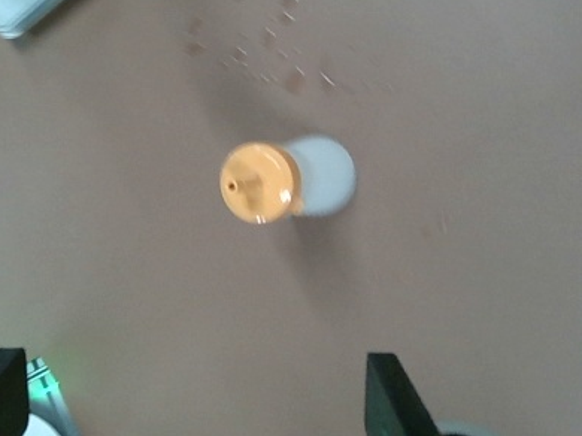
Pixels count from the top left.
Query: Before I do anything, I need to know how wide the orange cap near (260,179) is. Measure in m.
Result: 0.055 metres.
